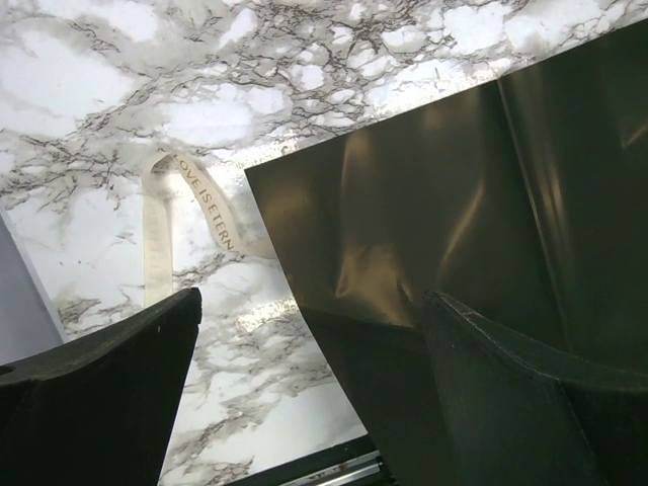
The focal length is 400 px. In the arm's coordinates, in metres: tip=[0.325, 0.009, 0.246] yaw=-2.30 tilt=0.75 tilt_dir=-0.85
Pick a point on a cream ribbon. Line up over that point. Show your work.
Cream ribbon: at (158, 250)
Where the gripper would land: (295, 240)
Offset right in the picture ≈ -0.126 m
Offset up in the picture ≈ -0.011 m
Picture right, in the arm's axes = (cos(yaw), sin(yaw)) = (cos(-2.30), sin(-2.30)) = (-0.666, -0.746)
Picture up, in the arm's axes = (-sin(yaw), cos(yaw)) = (0.746, -0.666)
Move = offset right * picture right + offset up * picture up = -0.126 * (-0.666, -0.746) + (-0.011) * (0.746, -0.666) = (0.076, 0.101) m
Target = tip + move = (0.325, 0.009) + (0.076, 0.101) = (0.401, 0.110) m
Distance to move = sqrt(0.076^2 + 0.101^2) = 0.126 m
Lined up already (within 0.02 m)? 0.126 >= 0.02, so no
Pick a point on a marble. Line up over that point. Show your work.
Marble: at (233, 83)
Where the gripper would land: (295, 240)
Offset right in the picture ≈ -0.052 m
Offset up in the picture ≈ 0.137 m
Picture right, in the arm's axes = (cos(yaw), sin(yaw)) = (cos(-2.30), sin(-2.30)) = (-0.666, -0.746)
Picture up, in the arm's axes = (-sin(yaw), cos(yaw)) = (0.746, -0.666)
Move = offset right * picture right + offset up * picture up = -0.052 * (-0.666, -0.746) + 0.137 * (0.746, -0.666) = (0.137, -0.052) m
Target = tip + move = (0.325, 0.009) + (0.137, -0.052) = (0.462, -0.043) m
Distance to move = sqrt(0.137^2 + (-0.052)^2) = 0.147 m
Lined up already (within 0.02 m)? 0.147 >= 0.02, so no
